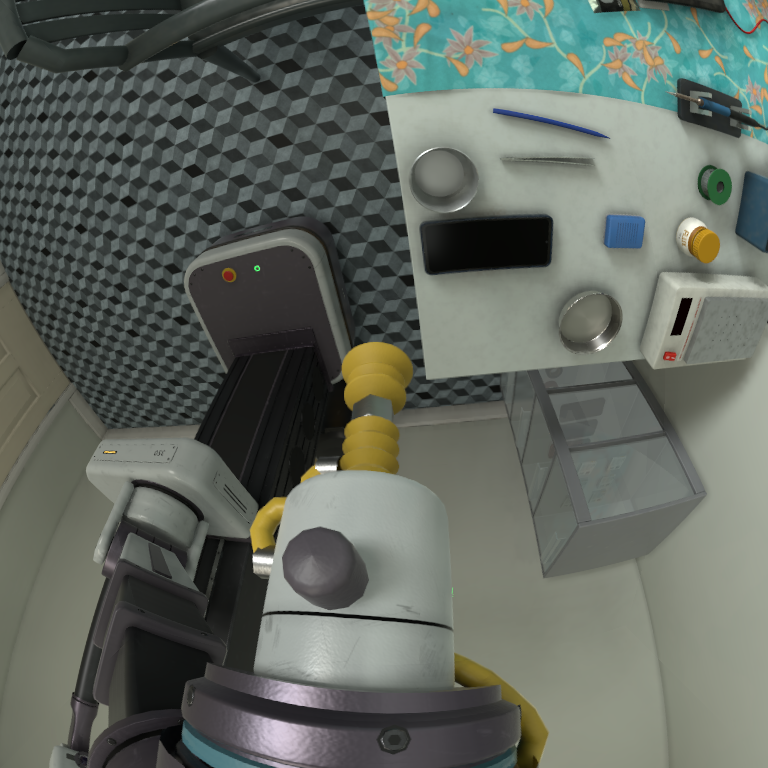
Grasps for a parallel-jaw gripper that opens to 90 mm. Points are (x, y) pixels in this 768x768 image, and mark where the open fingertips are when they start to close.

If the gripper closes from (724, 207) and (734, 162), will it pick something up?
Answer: No

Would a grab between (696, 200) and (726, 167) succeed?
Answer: Yes

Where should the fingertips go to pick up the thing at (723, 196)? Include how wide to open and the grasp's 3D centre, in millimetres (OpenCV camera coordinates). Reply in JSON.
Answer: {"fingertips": [[706, 206], [716, 160]], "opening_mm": 74, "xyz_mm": [456, -279, 290]}

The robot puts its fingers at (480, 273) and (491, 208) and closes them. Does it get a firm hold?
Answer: Yes

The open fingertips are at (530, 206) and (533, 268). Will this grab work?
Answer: No

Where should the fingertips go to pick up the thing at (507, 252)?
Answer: [[485, 207], [488, 273]]

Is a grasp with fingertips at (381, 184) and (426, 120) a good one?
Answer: No

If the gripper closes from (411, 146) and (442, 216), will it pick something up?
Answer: Yes

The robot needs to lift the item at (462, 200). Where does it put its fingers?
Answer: [[408, 198], [475, 156]]

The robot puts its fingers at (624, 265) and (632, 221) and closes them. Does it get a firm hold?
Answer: No

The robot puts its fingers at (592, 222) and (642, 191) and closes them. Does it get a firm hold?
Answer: No

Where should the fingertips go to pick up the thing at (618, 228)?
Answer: [[619, 253], [624, 206]]

